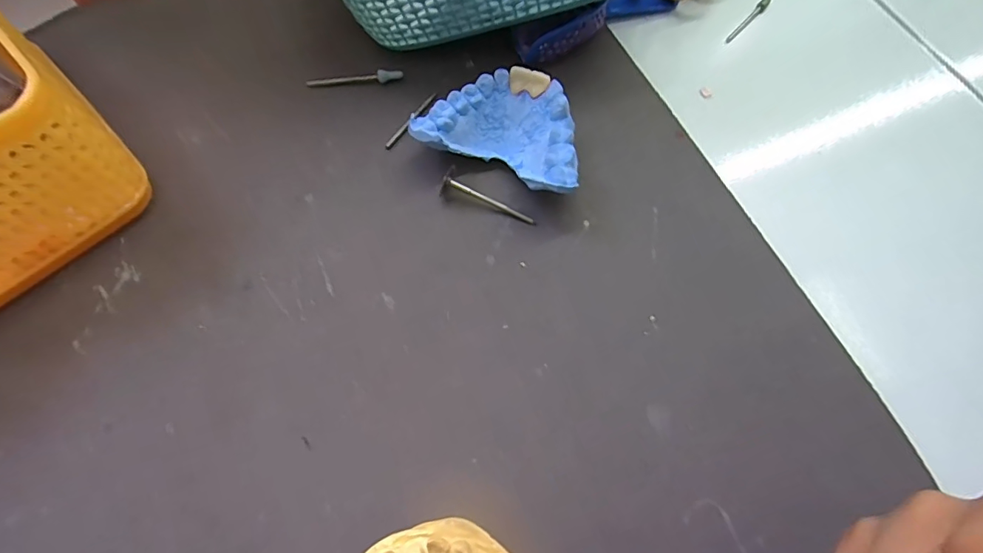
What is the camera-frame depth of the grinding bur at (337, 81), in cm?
23.6
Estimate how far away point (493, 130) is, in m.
0.200
